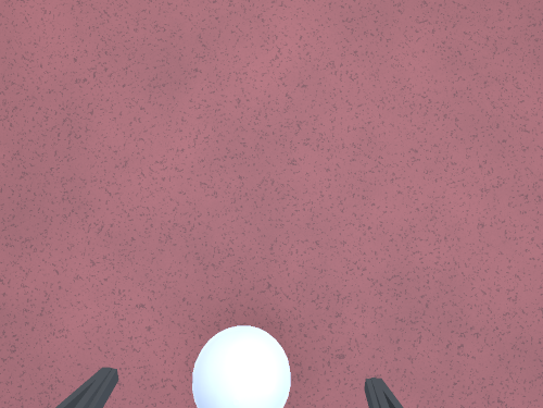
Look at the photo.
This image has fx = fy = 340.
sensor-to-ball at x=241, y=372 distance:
12.3 cm
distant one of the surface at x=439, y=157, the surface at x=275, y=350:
the surface at x=439, y=157
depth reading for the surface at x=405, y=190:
16.4 cm
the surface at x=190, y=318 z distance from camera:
16.2 cm
